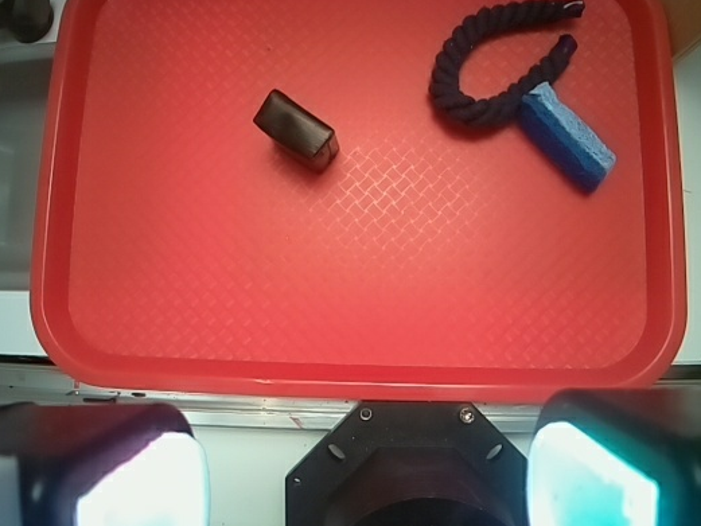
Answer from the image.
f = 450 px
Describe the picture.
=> A red tray seen from above holds a dark glossy block, a blue sponge-like block and a curved piece of dark twisted rope, with gripper fingers at the bottom edge.
Depth of the tray seen at (345,361) from the viewer in cm? Roughly is fine.
=> About 28cm
What is the distance between the spot at pixel (409,362) and the spot at pixel (447,65), measured point to point in cm? Roughly is fine.
=> About 19cm
Let me check the distance from the tray seen at (345,361) to the spot at pixel (143,223). Use cm. Roughly is fine.
=> About 16cm
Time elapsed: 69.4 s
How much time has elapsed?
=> 69.4 seconds
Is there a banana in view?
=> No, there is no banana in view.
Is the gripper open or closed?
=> The gripper is open, with its two fingers wide apart.
What is the distance between the camera and the spot at pixel (635,223) in cm? Roughly is fine.
=> About 27cm
